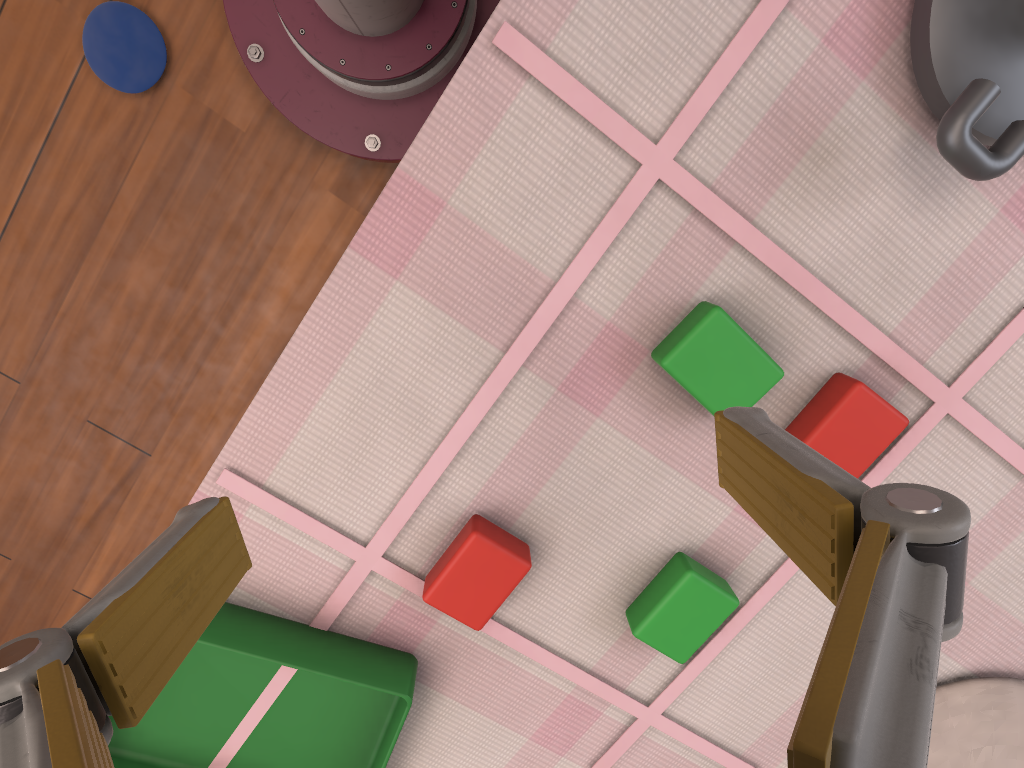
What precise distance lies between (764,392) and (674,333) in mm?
80

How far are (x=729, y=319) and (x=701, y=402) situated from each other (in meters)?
0.065

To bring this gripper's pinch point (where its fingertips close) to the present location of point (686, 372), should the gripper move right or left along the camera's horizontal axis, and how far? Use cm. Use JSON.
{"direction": "right", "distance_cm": 14.0}

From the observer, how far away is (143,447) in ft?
3.607

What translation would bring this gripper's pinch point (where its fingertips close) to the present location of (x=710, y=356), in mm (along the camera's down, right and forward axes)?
(-52, 157, 245)

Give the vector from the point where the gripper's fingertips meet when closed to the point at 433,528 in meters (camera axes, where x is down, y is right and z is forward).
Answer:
(0.093, -0.057, 0.313)

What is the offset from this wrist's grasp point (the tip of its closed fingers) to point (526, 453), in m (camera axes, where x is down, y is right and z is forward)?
(0.026, 0.022, 0.297)

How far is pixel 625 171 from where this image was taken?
407mm

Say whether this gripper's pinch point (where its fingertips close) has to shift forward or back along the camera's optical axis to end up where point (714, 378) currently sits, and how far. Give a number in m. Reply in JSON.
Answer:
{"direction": "forward", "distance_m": 0.250}

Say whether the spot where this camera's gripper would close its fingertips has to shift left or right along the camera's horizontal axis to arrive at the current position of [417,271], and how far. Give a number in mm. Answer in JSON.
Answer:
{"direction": "left", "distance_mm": 61}

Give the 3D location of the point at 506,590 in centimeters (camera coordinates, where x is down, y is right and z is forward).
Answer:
(17.1, -0.5, 46.3)

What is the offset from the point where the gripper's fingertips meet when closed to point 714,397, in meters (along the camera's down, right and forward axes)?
(-0.021, 0.163, 0.254)

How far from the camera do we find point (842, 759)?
6.6 cm

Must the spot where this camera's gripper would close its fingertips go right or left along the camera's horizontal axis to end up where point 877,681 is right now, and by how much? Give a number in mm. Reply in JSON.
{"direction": "right", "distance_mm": 60}

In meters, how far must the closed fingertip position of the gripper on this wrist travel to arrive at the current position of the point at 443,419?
0.289

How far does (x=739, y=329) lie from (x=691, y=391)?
56 mm

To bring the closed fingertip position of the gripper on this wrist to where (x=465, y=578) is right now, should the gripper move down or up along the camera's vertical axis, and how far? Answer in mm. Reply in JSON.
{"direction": "down", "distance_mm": 127}

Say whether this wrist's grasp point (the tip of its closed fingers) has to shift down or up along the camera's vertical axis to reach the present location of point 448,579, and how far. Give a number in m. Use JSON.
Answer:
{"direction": "down", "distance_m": 0.128}

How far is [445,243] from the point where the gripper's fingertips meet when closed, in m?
0.284

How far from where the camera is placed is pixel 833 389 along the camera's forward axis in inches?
17.51
